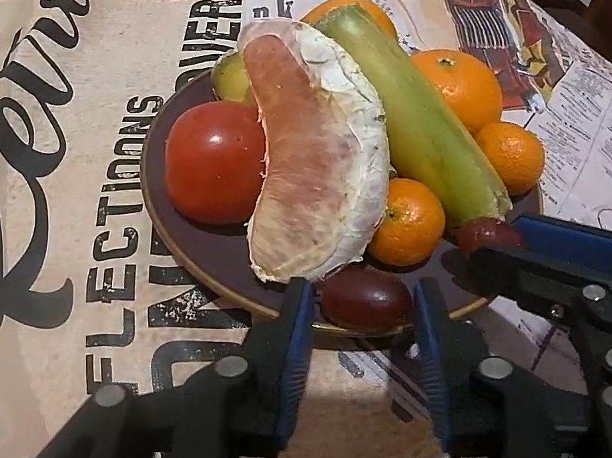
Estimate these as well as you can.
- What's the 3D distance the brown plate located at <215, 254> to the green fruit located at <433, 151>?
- Straight line: 9.2 cm.
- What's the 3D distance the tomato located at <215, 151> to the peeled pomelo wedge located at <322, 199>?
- Straight line: 4.4 cm.
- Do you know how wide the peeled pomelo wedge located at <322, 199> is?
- It's about 4.3 cm across.
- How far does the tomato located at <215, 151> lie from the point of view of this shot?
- I'd say 13.8 cm.
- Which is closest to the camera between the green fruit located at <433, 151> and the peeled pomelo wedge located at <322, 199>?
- The peeled pomelo wedge is nearer the lens.
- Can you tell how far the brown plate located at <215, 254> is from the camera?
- It's 14.0 cm away.
